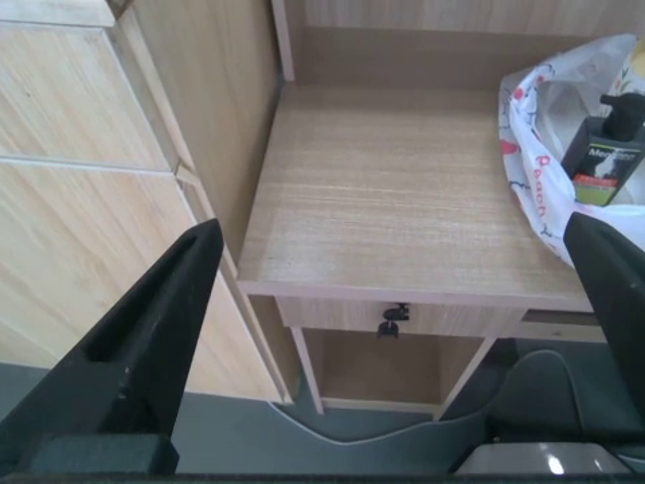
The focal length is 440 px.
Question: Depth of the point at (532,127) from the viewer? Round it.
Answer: The point at (532,127) sits about 0.53 meters away.

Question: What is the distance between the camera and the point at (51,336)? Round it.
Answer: Looks like 0.82 meters.

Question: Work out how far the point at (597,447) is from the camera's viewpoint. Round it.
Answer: It's about 0.96 meters away.

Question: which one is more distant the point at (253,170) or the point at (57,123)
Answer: My answer is the point at (253,170).

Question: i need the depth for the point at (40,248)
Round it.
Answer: Approximately 0.55 meters.

